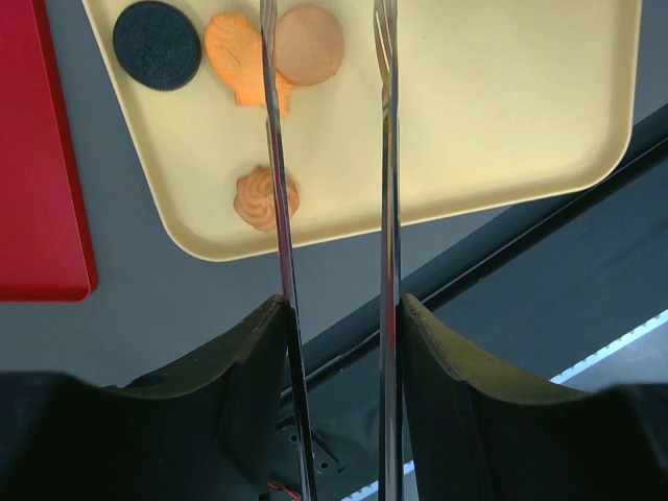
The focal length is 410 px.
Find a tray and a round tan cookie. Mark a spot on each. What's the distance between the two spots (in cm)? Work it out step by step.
Tray: pixel (47, 261), depth ~ 27.7 cm
Round tan cookie: pixel (309, 36), depth ~ 23.0 cm
Offset across the image ~ 22.4 cm
Depth offset = 27.7 - 23.0 = 4.7 cm
Straight-line distance = sqrt(offset across the image**2 + depth offset**2) = sqrt(22.4**2 + 4.7**2) = 22.9 cm
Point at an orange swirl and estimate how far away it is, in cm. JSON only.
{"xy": [254, 200], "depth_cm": 25.9}
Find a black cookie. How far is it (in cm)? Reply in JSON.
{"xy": [157, 41], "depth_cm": 22.4}
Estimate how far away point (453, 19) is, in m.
0.240
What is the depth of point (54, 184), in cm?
25.8
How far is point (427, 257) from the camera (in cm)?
29.7
